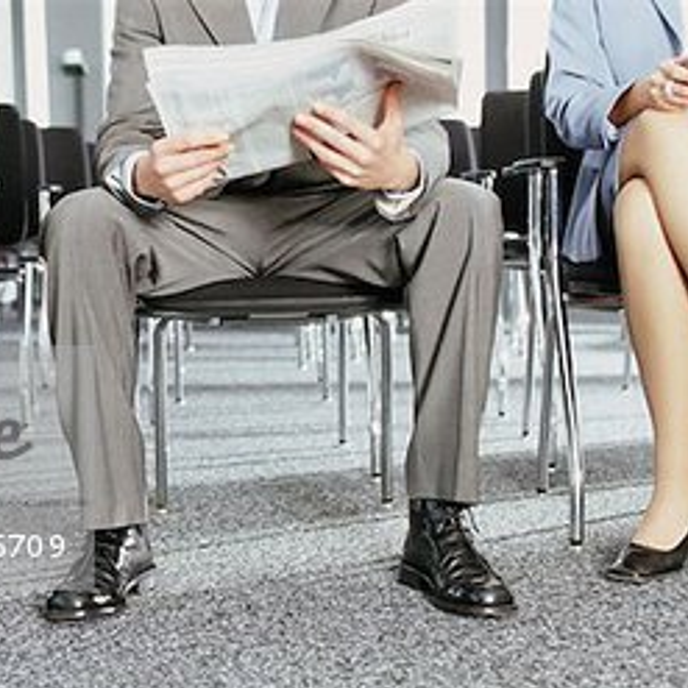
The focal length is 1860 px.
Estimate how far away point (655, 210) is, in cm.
261.9
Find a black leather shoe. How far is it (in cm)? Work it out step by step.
Location: (452, 564)
Endpoints: (410, 505), (491, 616)
Apparent size = sqrt((491 - 410)^2 + (616 - 505)^2) = 137 px
Actual size: about 18.6 cm
Distance from the camera = focal length * actual size / apparent size = 1860 * 18.6 / 137 = 252.5 cm
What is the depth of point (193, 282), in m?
2.63
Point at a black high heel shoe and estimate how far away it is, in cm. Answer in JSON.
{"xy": [661, 558], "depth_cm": 262.0}
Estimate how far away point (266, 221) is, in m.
2.68
